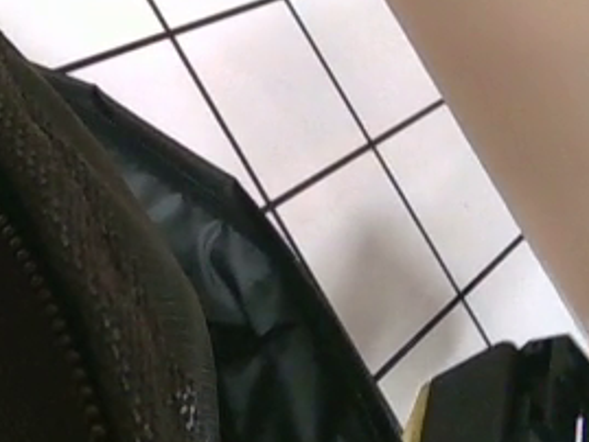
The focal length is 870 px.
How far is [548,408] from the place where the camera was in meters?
0.340

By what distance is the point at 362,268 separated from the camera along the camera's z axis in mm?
467

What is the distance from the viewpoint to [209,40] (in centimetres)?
44.9

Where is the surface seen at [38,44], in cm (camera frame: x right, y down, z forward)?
(-11.3, -7.9, 37.2)

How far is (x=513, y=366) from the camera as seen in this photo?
0.356m

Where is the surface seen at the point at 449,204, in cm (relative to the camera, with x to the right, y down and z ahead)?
(9.1, -1.0, 54.3)

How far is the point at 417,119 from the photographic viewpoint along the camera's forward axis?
21.73 inches

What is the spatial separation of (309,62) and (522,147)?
217 mm

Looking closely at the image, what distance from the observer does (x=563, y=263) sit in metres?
0.668

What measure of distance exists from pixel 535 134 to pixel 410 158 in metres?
0.152

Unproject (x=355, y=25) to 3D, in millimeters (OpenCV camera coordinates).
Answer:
(36, -121, 545)

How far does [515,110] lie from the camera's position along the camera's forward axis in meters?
0.644

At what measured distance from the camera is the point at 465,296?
0.521 meters

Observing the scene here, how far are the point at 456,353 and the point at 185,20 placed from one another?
0.233 meters

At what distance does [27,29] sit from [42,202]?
0.328m

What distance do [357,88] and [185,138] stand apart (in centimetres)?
14.6

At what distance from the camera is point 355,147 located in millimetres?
501

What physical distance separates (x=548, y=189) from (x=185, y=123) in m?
0.332
